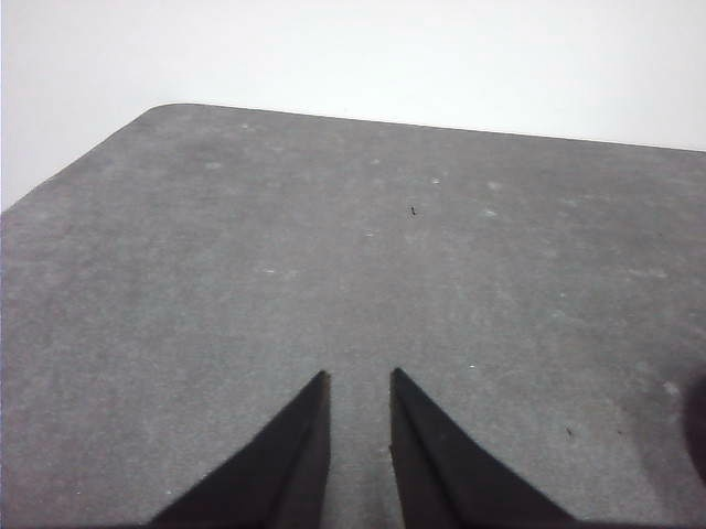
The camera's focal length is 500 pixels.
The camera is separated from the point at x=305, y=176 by 0.525 m.
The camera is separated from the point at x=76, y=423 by 0.246 m.
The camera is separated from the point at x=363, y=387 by 0.282 m.
